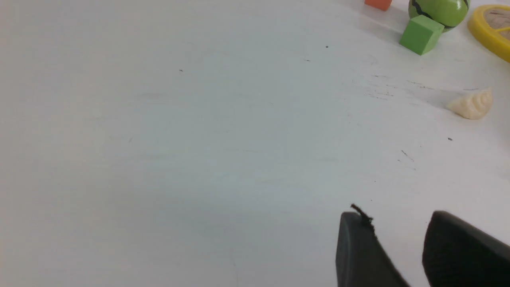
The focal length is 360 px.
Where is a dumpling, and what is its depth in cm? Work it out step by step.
Pixel: (471, 106)
Endpoints: (454, 112), (492, 100)
Span in the image = √((492 - 454)² + (112 - 100)²) = 40 px
Physical span ≈ 4.0 cm
Depth = focal length · physical span / span in the image = 360 · 4.0 / 40 = 36.0 cm
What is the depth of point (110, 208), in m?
0.23
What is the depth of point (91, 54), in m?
0.35
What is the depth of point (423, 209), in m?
0.28
